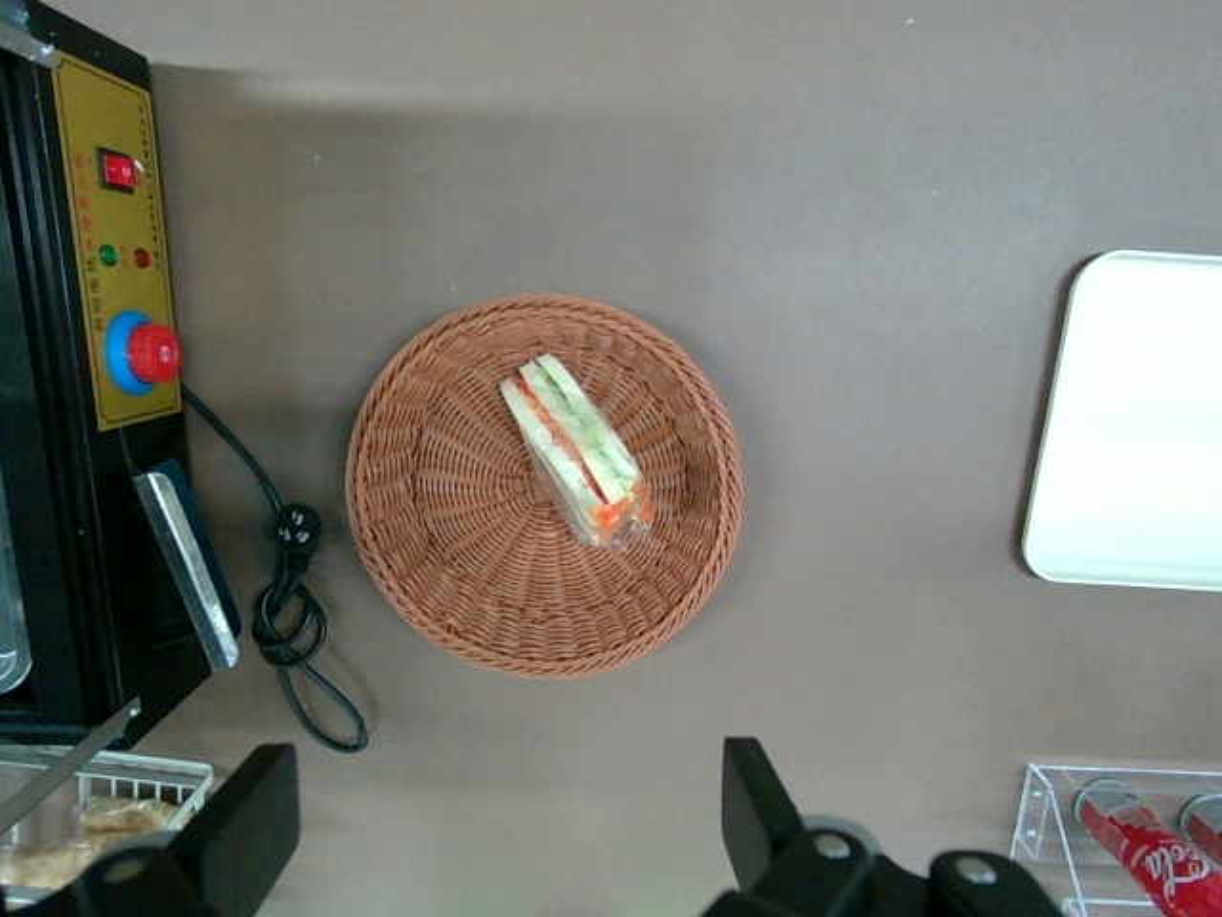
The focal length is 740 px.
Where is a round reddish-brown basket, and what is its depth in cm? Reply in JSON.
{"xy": [422, 537], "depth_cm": 59.4}
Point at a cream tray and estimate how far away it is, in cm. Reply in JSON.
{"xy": [1127, 423], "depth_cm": 58.9}
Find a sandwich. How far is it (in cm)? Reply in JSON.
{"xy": [577, 449], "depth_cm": 49.6}
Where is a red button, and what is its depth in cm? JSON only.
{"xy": [155, 352], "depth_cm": 52.6}
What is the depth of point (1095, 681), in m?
0.640
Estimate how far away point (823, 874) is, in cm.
10.0
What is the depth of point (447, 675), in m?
0.643
